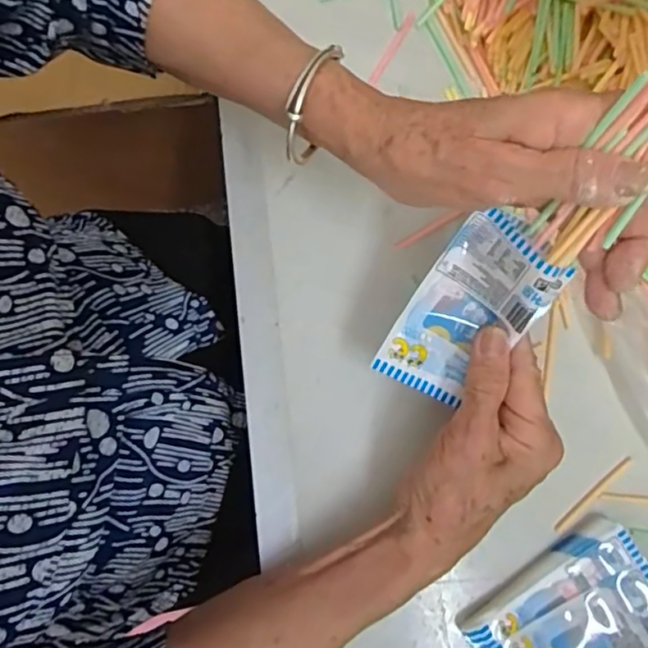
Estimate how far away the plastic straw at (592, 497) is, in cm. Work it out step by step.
Edges: (555, 531), (630, 458)
True size ≈ 6.4 cm
Size in the image = √((630 - 555)² + (531 - 458)²) = 105 px
Focal length ≈ 610 px
Depth = focal length × true size / size in the image = 610 × 6.4 / 105 = 37.2 cm
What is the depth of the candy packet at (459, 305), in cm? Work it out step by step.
Edges: (519, 216), (395, 380)
True size ≈ 10.5 cm
Size in the image = √((519 - 395)² + (380 - 216)²) = 206 px
Depth = focal length × true size / size in the image = 610 × 10.5 / 206 = 31.1 cm
